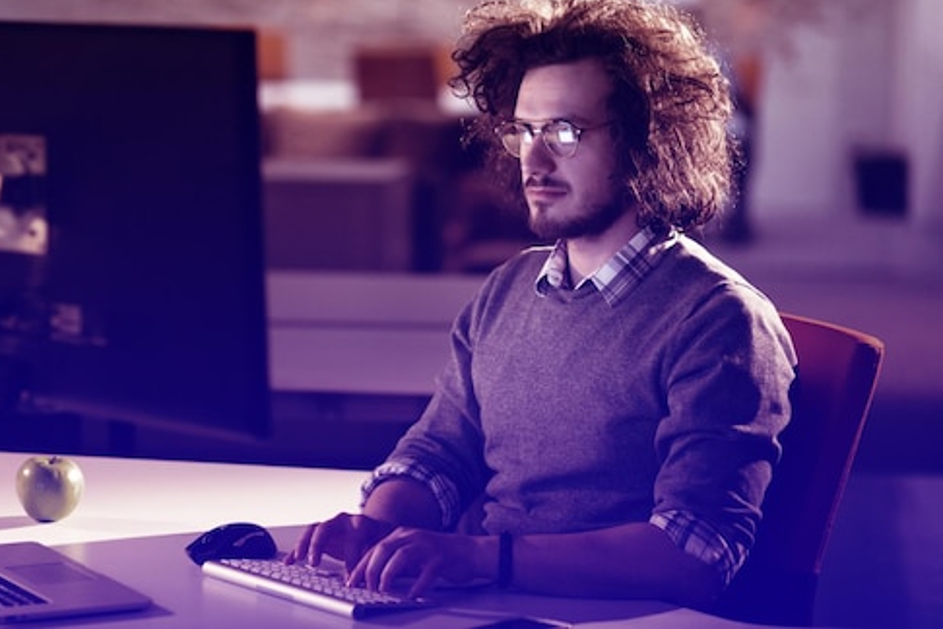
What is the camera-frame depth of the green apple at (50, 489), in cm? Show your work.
Edge pixels: (15, 487), (84, 487)
Actual span parallel to the image plane: about 8.1 cm
Apparent span = 84 - 15 = 69 px
Focal length: about 2630 px
Depth = focal length * actual span / apparent span = 2630 * 8.1 / 69 = 308.7 cm
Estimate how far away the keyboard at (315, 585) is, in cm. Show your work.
Edge pixels: (202, 565), (429, 606)
Actual span parallel to the image plane: about 24.0 cm
Apparent span = sqrt((429 - 202)^2 + (606 - 565)^2) = 231 px
Depth = focal length * actual span / apparent span = 2630 * 24.0 / 231 = 273.2 cm
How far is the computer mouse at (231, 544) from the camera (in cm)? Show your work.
Edge pixels: (185, 549), (275, 541)
Actual span parallel to the image plane: about 9.8 cm
Apparent span = sqrt((275 - 185)^2 + (549 - 541)^2) = 90 px
Depth = focal length * actual span / apparent span = 2630 * 9.8 / 90 = 286.4 cm
